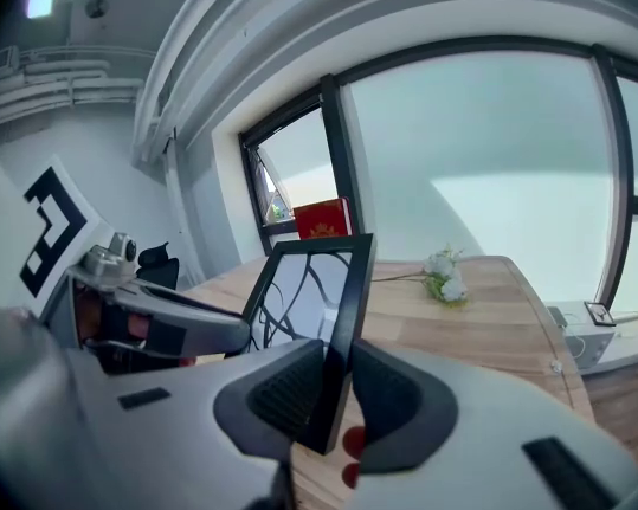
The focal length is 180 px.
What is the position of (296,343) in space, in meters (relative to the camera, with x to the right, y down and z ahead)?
(-0.014, 0.053, 0.100)

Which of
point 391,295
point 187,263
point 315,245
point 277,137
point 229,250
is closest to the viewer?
point 315,245

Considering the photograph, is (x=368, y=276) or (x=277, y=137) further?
(x=277, y=137)

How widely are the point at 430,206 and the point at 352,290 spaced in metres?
0.978

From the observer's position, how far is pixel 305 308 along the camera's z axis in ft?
0.444

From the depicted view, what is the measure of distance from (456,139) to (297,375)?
3.632ft

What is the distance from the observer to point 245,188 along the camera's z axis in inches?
57.32

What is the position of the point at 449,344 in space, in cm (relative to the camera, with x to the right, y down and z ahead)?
(22.2, 15.9, 24.3)

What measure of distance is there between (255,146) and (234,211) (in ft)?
1.929

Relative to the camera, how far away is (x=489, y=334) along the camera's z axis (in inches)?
8.78

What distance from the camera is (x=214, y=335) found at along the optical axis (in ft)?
0.354

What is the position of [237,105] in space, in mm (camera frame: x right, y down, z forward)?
(-568, -986, 933)

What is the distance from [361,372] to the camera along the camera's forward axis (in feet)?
0.303

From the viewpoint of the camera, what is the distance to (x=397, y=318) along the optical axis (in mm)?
350

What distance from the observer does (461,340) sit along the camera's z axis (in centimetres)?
24.1

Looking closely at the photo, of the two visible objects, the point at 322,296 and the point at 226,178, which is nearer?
the point at 322,296

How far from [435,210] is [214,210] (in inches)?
66.68

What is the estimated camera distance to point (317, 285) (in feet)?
0.458

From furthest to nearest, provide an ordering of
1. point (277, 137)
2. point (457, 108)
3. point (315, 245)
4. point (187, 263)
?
point (187, 263) > point (277, 137) > point (457, 108) > point (315, 245)

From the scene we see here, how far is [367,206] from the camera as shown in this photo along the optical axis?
3.490ft

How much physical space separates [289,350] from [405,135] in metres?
1.101

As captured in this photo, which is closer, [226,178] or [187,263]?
[226,178]

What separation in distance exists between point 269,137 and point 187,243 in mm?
1296
